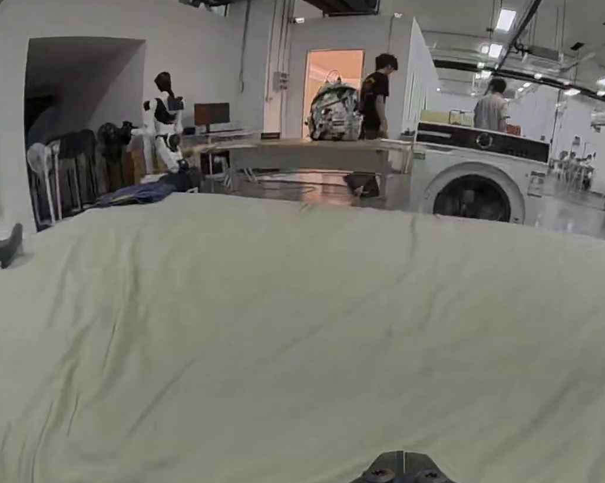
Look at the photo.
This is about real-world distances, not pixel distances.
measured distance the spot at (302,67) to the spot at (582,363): 7.09 m
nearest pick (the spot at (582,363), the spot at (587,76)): the spot at (582,363)
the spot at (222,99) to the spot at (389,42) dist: 3.19 m
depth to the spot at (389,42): 5.57 m
